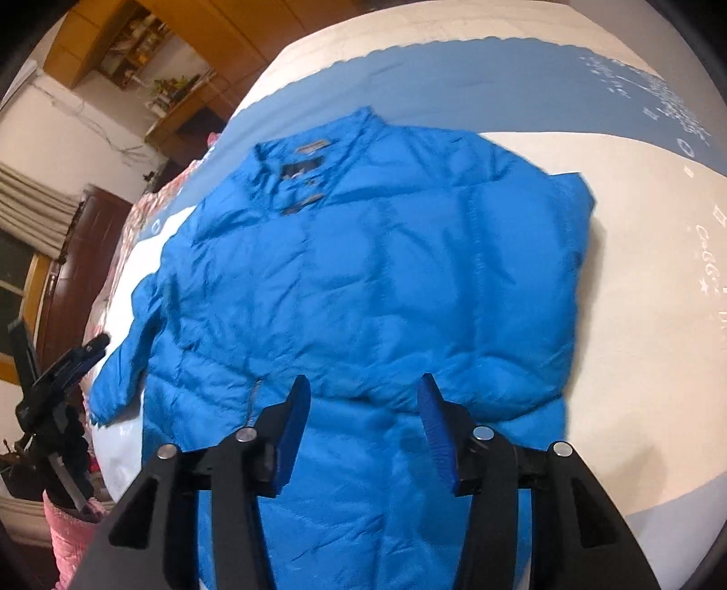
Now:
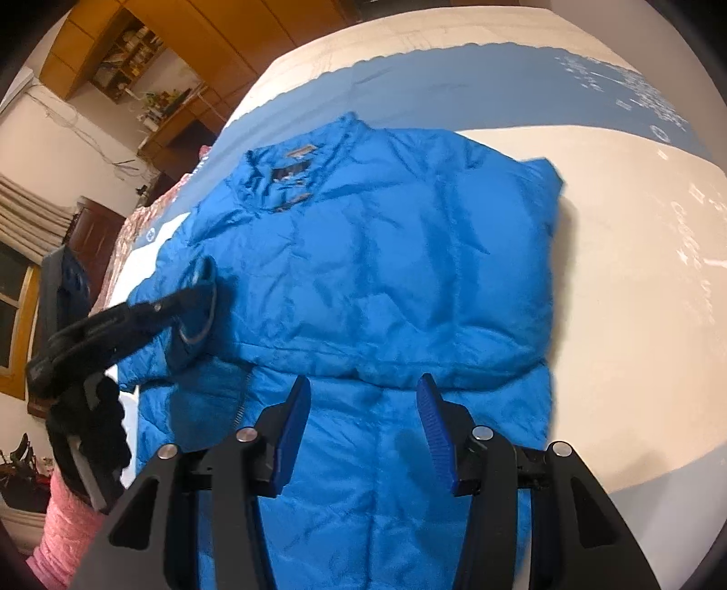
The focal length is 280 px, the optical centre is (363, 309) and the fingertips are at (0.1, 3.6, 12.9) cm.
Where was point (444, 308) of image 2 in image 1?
[463, 336]
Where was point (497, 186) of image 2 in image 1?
[525, 203]
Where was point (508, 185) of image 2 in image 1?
[536, 203]
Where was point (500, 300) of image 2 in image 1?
[522, 332]
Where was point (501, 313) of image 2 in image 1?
[522, 346]
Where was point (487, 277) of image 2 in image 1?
[510, 308]
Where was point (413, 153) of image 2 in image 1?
[435, 157]
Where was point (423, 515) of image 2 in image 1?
[430, 537]
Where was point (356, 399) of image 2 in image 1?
[368, 423]
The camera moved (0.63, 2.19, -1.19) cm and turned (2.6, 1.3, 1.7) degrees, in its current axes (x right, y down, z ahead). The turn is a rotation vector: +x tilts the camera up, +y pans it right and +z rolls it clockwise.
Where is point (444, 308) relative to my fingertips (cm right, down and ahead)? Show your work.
In image 1: (463, 336)
Lens distortion: small
Without the rotation = (463, 336) rotated by (-2.6, -1.3, -1.7) degrees = (457, 346)
Disparity in y = 346 − 308 = 38 px
Pixels from centre = 346 − 309 = 37 px
Depth = (focal length × move down − pixels from centre × move ahead) ÷ disparity = (280 × 2.19 − 37 × (-1.19)) ÷ 38 = (613.2 − (-44.03)) ÷ 38 = 657.23 ÷ 38 = 17.3 cm
Right of the camera = (x − centre x) × depth ÷ focal length = (444 − 363) × 17.3 ÷ 280 = 5.0 cm
Down from the camera = (y − centre y) × depth ÷ focal length = (308 − 309) × 17.3 ÷ 280 = -0.1 cm
Offset = (right, down, depth) − fingertips = (5.0, -0.1, 17.3) − (0.1, 3.6, 12.9) = (4.9, -3.7, 4.4) cm
Between the fingers? no
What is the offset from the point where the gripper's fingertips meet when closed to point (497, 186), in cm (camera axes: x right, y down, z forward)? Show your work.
In image 1: (525, 203)
Lens distortion: large, but it mostly cancels out here
Without the rotation = (525, 203) rotated by (-2.6, -1.3, -1.7) degrees = (511, 214)
Disparity in y = 214 − 186 = 28 px
Pixels from centre = 214 − 309 = -95 px
Depth = (focal length × move down − pixels from centre × move ahead) ÷ disparity = (280 × 2.19 − (-95) × (-1.19)) ÷ 28 = (613.2 − 113.05) ÷ 28 = 500.15 ÷ 28 = 17.9 cm
Right of the camera ≈ 10.1 cm
Down from the camera ≈ -9.3 cm
Offset = (right, down, depth) − fingertips = (10.1, -9.3, 17.9) − (0.1, 3.6, 12.9) = (10.0, -12.9, 5.0) cm
Between the fingers? no
